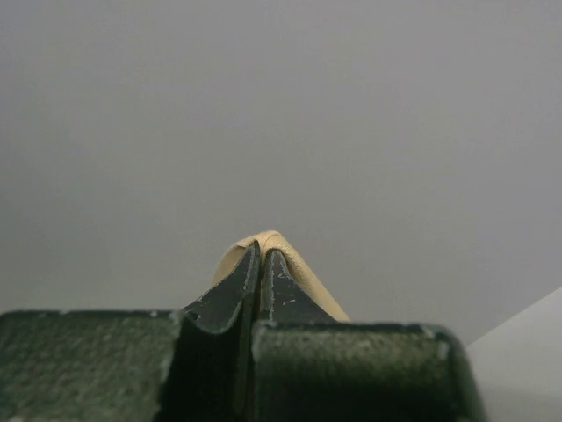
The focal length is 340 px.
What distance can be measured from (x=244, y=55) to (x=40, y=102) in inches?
8.17

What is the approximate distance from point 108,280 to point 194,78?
364 millimetres

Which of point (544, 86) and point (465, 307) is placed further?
point (465, 307)

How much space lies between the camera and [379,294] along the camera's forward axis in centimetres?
66.5

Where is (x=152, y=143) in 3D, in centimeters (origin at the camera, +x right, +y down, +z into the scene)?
(-14.3, -7.8, 38.3)

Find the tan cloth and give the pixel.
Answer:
(299, 264)

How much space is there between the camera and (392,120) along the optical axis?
398 millimetres

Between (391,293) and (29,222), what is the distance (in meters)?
0.605

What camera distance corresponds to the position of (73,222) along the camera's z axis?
1.481 ft

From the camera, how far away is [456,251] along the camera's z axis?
0.597 metres

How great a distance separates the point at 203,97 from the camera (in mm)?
353

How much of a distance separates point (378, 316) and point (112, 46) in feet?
2.184

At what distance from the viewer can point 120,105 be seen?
1.145ft

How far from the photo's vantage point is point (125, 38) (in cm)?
30.7

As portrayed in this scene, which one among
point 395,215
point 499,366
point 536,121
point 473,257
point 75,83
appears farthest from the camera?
point 499,366

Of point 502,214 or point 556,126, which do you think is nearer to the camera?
point 556,126

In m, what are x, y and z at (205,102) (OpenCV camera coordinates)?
(-0.077, -0.116, 0.358)

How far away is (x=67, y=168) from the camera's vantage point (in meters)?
0.393
